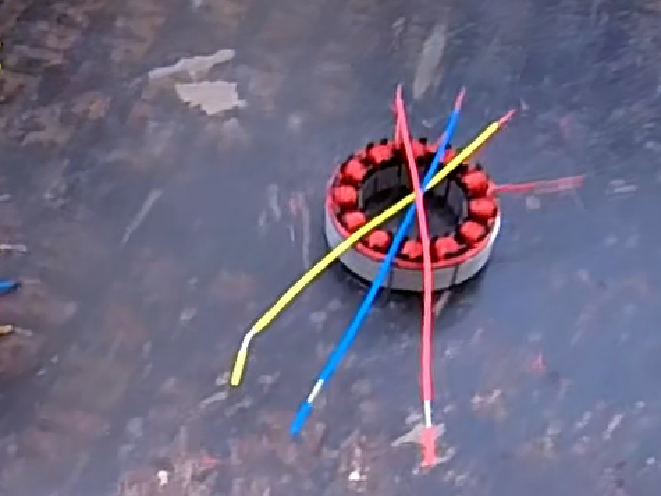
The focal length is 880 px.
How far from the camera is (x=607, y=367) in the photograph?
1.397 feet

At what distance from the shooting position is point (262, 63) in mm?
553

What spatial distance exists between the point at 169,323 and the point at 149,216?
0.071m

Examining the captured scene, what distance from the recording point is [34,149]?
1.616ft

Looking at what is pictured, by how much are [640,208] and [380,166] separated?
148 millimetres

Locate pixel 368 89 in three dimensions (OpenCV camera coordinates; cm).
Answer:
(2.3, -9.6, 53.8)

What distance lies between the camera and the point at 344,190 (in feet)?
1.475

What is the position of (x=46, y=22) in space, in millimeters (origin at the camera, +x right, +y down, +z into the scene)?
(-184, -146, 565)

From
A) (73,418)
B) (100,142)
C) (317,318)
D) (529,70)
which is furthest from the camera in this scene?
(529,70)

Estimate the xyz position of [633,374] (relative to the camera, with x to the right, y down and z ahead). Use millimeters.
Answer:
(144, 60, 425)

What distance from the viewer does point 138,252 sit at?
0.453 meters

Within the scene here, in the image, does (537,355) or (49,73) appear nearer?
(537,355)

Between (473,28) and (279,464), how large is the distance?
334mm

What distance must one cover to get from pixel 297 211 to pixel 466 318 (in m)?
0.108

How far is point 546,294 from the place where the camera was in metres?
0.452

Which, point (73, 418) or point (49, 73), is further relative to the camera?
point (49, 73)

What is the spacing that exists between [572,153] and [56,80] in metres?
0.311

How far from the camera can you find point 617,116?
0.538 meters

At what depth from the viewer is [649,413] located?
40.9 centimetres

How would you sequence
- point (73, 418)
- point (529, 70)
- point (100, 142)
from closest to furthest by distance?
point (73, 418) → point (100, 142) → point (529, 70)

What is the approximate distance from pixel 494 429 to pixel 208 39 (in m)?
0.312

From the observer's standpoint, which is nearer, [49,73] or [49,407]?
[49,407]

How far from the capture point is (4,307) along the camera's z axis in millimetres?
421
